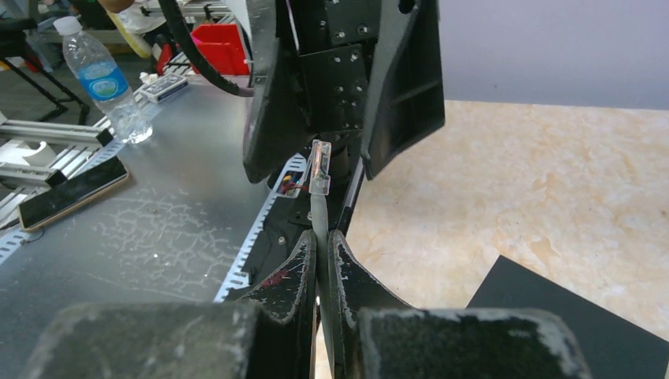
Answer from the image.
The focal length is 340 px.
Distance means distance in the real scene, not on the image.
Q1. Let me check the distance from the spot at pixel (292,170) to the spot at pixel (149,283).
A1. Roughly 0.258 m.

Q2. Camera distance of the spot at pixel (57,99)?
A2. Roughly 2.484 m.

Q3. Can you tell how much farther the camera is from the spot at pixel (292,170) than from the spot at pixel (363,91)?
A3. Roughly 0.359 m.

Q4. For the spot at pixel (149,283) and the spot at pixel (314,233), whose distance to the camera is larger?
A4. The spot at pixel (149,283).

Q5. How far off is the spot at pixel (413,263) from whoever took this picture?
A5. Roughly 0.419 m.

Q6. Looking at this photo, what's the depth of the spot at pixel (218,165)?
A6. Roughly 0.585 m.

